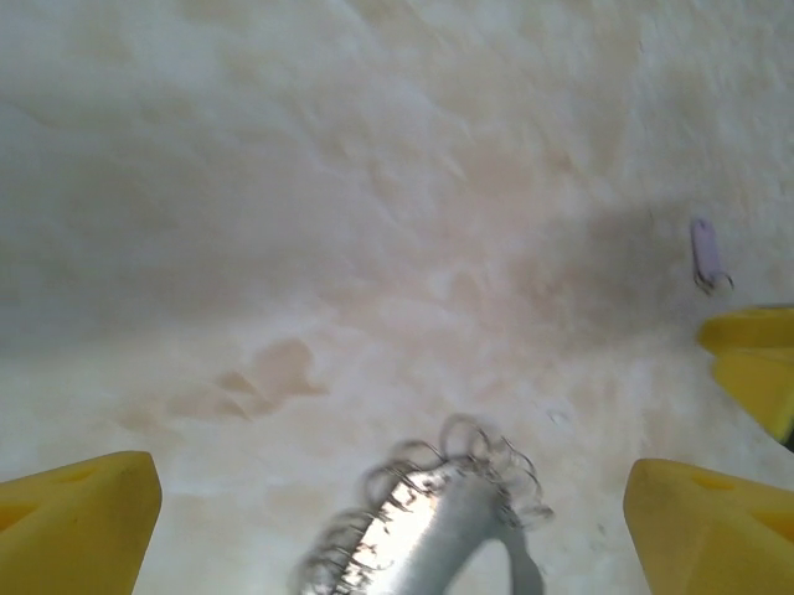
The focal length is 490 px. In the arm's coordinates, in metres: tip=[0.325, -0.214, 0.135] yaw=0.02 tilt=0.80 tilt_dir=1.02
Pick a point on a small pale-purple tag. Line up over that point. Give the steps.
Small pale-purple tag: at (706, 252)
Spot straight below the gripper: (250, 435)
Error right in the picture ≈ 0.321 m
Error up in the picture ≈ 0.122 m
Picture right, in the arm's axes = (cos(yaw), sin(yaw)) = (cos(0.02), sin(0.02)) = (1.000, 0.020)
Picture up, in the arm's axes = (-sin(yaw), cos(yaw)) = (-0.020, 1.000)
Move = error right · picture right + error up · picture up = 0.321 · (1.000, 0.020) + 0.122 · (-0.020, 1.000) = (0.319, 0.128) m
Target = tip + move = (0.325, -0.214) + (0.319, 0.128) = (0.644, -0.086) m
Length of the move = √(0.319² + 0.128²) = 0.344 m
Lined up before the move (within 0.02 m)? 0.344 ≥ 0.02, so no
